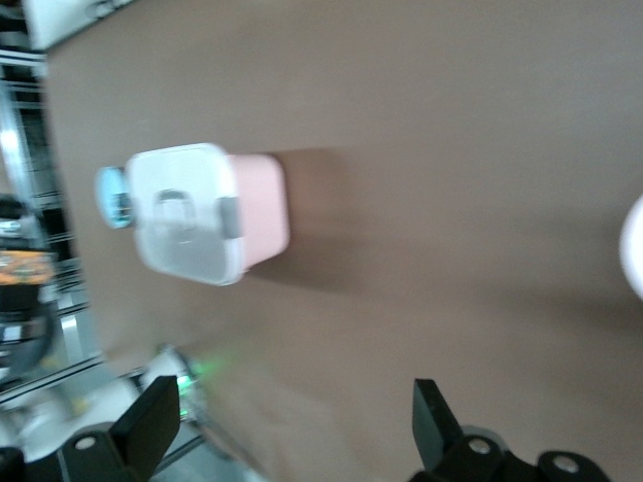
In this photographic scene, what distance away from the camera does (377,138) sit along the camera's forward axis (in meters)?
0.600

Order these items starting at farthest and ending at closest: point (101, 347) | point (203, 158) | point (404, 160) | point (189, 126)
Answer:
point (101, 347), point (189, 126), point (203, 158), point (404, 160)

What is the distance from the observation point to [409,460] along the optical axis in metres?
0.683

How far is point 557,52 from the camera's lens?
43.2 cm

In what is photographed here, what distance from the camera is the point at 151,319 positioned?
1256 mm

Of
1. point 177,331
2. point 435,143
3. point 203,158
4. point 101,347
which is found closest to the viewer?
point 435,143

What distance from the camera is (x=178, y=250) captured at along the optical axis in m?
0.767

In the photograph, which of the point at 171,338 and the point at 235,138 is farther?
the point at 171,338

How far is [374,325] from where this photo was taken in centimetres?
67.5

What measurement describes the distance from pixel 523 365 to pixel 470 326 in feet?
0.269

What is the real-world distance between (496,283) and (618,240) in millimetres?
147

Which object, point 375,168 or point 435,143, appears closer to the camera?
point 435,143

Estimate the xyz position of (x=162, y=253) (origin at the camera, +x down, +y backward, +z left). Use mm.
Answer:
(26, -814, 325)

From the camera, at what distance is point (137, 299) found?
1.296 m

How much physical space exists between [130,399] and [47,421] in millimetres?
186

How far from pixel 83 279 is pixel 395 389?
1.430 m

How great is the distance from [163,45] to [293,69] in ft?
1.391

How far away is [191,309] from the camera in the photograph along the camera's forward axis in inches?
42.47

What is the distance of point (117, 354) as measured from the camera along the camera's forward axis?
152.4cm

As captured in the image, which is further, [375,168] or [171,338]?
[171,338]

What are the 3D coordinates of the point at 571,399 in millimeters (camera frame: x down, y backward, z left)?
(199, -492, -314)

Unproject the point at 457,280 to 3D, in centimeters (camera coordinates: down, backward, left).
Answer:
(5.6, -56.2, -19.2)

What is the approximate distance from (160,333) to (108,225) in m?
0.407
